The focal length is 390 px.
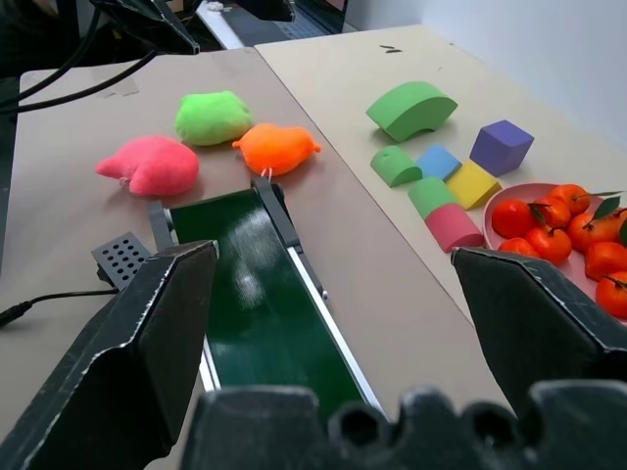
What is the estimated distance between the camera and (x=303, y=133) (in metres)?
0.466

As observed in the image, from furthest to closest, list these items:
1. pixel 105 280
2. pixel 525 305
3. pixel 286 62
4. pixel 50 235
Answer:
pixel 286 62
pixel 50 235
pixel 105 280
pixel 525 305

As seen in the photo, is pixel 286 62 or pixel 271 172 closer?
pixel 271 172

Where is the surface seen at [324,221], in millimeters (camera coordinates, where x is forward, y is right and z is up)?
(418, 19, 13)

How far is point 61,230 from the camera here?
38.8cm

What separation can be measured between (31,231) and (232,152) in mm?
235

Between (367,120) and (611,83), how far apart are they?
1.136ft

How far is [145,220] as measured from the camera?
40.4 centimetres

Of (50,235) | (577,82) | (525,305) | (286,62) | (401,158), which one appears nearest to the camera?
(525,305)

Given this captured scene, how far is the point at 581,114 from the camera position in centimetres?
58.3

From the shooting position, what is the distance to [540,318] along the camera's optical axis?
2.66 inches

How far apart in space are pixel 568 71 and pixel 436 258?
17.11 inches

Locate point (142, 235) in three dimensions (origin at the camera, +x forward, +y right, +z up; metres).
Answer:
(0.390, -0.166, -0.002)

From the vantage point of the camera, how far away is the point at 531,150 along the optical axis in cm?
53.0

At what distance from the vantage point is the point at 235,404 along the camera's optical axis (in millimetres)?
49

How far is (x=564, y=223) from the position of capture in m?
0.388

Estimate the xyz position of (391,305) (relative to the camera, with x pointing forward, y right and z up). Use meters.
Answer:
(0.350, 0.077, -0.064)

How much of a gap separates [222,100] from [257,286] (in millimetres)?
303

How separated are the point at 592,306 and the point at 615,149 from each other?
0.631 metres

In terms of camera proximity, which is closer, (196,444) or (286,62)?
(196,444)

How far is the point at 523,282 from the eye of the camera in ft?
0.234

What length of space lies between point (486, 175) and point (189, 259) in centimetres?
43.2

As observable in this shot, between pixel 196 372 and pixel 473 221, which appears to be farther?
pixel 473 221
